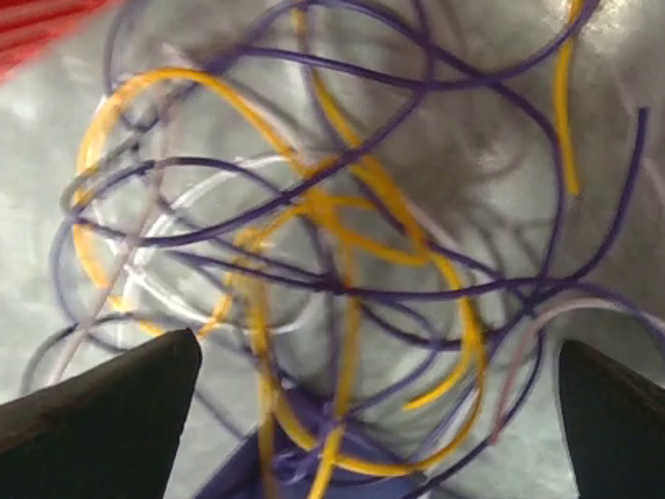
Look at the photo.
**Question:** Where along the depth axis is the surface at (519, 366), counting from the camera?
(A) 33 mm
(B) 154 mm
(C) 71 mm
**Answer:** B

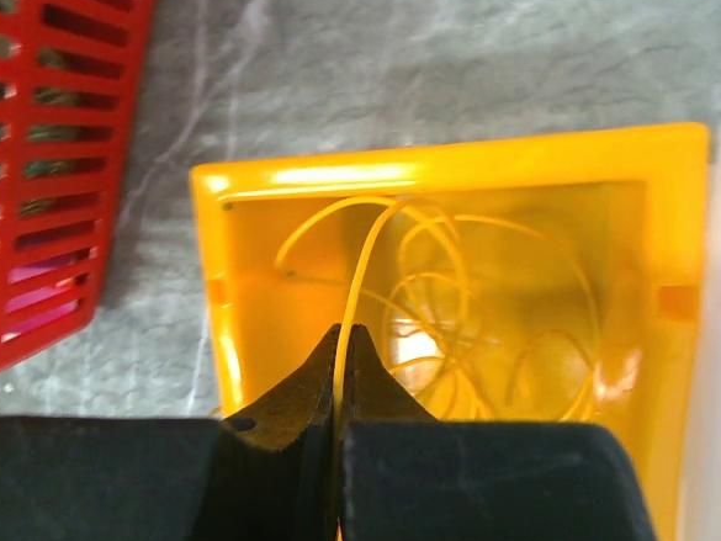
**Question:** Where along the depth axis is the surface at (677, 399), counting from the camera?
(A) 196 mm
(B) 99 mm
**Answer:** B

